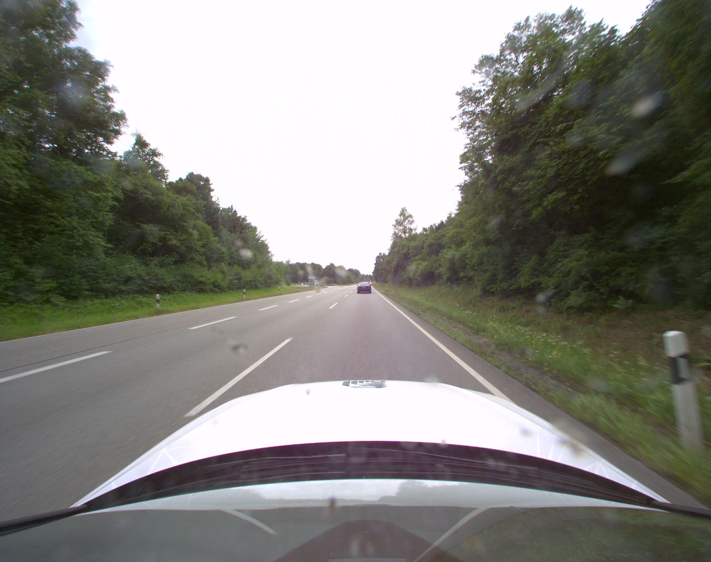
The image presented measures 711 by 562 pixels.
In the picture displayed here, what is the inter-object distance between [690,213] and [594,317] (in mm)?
2981

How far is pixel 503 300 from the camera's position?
12.4 m

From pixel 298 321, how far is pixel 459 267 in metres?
14.1

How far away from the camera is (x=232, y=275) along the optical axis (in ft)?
103

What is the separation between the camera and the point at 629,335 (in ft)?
19.7

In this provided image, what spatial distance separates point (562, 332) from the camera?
7503 mm

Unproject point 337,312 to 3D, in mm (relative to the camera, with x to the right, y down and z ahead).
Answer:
(-1117, 1620, 13040)

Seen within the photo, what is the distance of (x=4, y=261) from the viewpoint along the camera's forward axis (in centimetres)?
1266

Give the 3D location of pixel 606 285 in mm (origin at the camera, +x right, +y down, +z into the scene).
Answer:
(8013, 197, 8650)

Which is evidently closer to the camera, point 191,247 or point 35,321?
point 35,321

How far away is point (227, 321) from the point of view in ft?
35.1

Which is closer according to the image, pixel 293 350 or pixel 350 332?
pixel 293 350

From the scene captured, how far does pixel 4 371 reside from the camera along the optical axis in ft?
15.5

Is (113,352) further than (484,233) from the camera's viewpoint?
No

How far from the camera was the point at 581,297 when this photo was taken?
7.40 m

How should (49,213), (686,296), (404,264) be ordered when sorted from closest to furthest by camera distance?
(686,296) → (49,213) → (404,264)

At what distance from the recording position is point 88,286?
48.4 feet

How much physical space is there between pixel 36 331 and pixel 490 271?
18.3m

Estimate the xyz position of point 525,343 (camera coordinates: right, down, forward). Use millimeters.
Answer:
(3560, 1359, 5735)

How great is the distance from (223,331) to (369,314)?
6175 mm

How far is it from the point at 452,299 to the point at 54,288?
849 inches

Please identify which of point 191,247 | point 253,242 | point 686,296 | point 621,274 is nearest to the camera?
point 686,296

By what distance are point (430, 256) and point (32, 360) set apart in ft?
101
